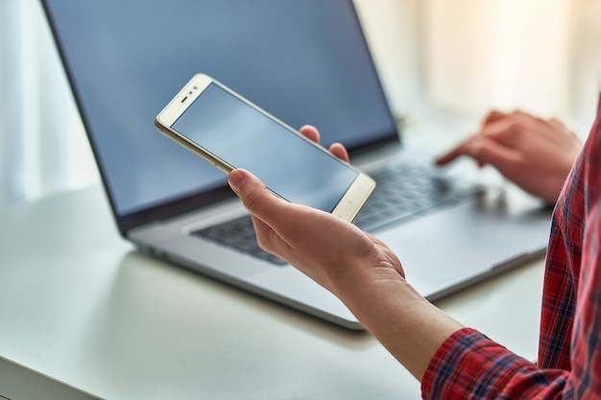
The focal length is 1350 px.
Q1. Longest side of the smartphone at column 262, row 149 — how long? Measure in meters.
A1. 0.146 metres

